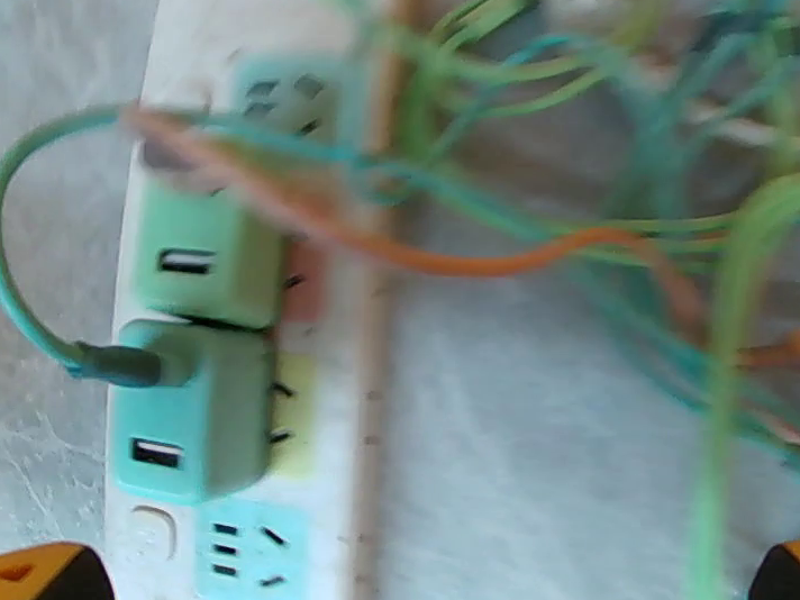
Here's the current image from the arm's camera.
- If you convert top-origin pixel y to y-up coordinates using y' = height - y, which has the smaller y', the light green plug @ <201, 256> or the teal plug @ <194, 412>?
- The teal plug.
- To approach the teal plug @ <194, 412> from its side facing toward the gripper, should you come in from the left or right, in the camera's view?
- Right.
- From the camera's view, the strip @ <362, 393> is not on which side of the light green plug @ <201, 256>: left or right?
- Left.
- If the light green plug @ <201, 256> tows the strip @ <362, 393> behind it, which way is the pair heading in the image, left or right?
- Left.
